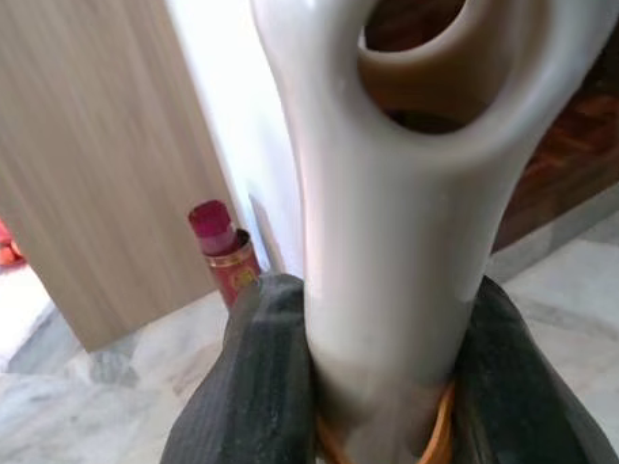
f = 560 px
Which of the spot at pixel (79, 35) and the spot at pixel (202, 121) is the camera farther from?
the spot at pixel (202, 121)
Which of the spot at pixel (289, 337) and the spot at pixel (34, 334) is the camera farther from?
the spot at pixel (34, 334)
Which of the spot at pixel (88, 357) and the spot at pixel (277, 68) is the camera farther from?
the spot at pixel (88, 357)
